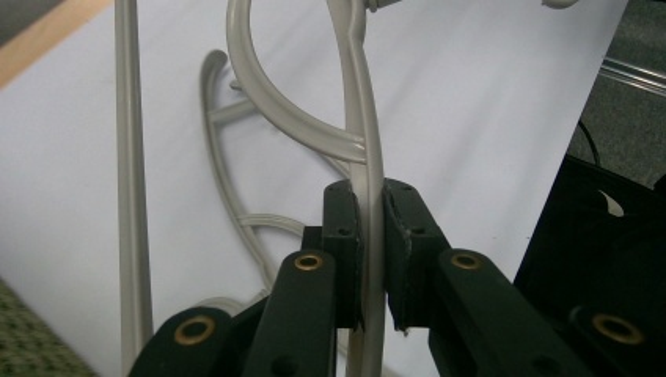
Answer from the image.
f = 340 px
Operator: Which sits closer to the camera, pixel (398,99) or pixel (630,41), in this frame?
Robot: pixel (398,99)
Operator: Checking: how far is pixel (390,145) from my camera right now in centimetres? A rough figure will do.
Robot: 28
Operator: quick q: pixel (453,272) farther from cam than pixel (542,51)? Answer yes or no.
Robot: no
